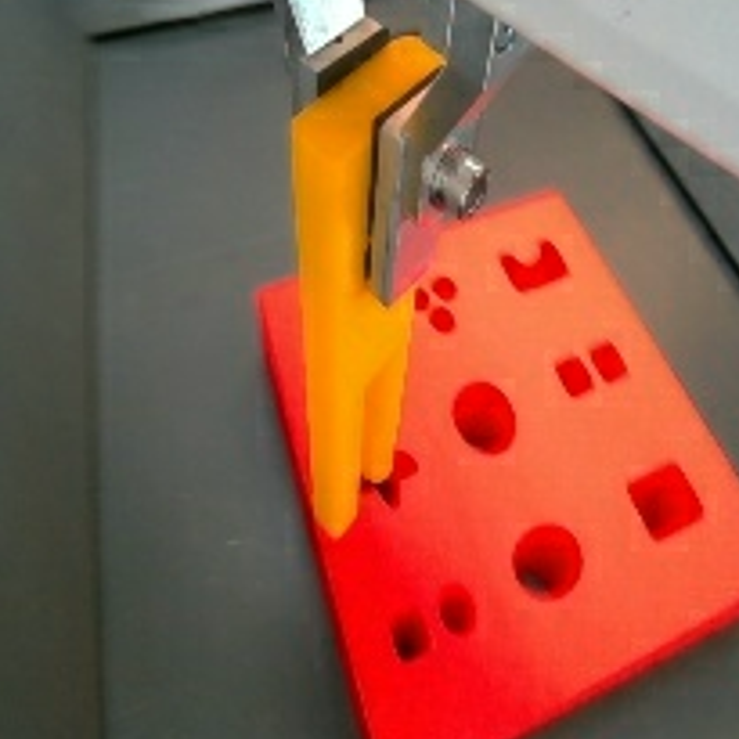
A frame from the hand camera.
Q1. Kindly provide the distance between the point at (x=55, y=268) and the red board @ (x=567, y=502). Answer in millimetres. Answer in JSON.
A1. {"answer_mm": 358}

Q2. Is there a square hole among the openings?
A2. Yes, there is.

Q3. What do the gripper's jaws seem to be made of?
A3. They seem to be made mostly of metal.

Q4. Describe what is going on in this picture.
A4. A metal gripper is holding an orange-yellow pronged piece above a red board with holes of various shapes cut into it. The board rests on a plain dark grey surface, and the piece seems to be close to the board, near its left side.

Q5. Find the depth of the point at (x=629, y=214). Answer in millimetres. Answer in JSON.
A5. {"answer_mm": 488}

